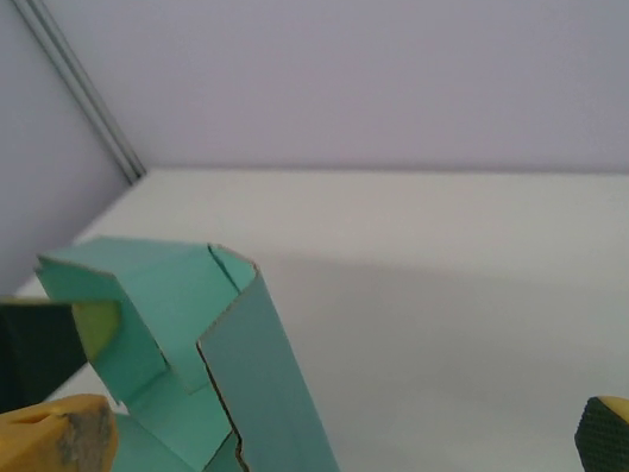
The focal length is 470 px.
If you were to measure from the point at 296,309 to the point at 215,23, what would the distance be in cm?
39.0

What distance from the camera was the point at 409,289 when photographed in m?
0.47

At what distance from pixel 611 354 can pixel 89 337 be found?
38.3 cm

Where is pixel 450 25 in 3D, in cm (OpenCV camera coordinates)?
(14.6, -22.6, 49.3)

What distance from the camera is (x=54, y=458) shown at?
8.0 cm

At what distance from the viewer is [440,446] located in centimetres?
34.3

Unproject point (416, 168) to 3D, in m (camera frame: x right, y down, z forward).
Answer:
(0.142, -0.094, 0.639)

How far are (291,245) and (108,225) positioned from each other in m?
0.35

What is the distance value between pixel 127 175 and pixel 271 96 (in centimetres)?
36.7

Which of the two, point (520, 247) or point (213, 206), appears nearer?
point (520, 247)

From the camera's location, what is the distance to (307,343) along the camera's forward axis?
0.46m

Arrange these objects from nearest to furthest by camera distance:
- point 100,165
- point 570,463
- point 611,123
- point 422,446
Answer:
1. point 570,463
2. point 422,446
3. point 611,123
4. point 100,165

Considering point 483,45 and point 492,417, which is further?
point 483,45

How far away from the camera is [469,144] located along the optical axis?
0.58m

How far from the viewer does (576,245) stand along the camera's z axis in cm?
45.3

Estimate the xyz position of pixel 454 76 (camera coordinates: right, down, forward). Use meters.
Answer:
(0.162, -0.183, 0.529)

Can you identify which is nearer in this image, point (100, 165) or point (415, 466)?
point (415, 466)

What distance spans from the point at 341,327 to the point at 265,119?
0.36m

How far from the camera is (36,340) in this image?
25.2 cm

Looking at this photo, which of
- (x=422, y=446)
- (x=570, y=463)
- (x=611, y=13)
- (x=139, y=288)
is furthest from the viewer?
(x=611, y=13)

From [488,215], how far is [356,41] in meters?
0.26

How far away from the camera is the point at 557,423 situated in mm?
330

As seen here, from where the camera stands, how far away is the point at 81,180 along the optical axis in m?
0.81
